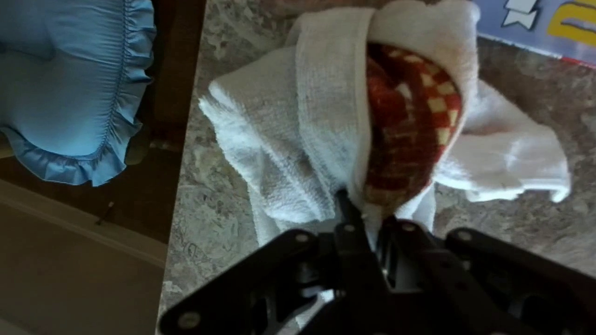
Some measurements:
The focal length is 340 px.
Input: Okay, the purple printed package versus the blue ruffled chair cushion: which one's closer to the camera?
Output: The purple printed package.
